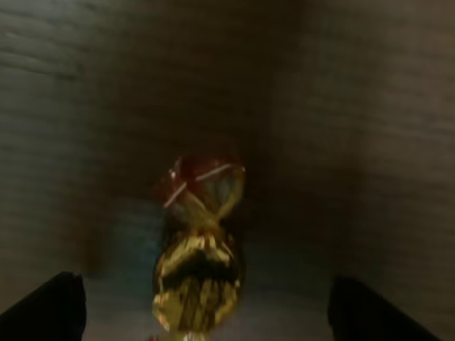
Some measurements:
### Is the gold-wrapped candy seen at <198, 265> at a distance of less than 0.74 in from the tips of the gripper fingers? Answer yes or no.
Yes.

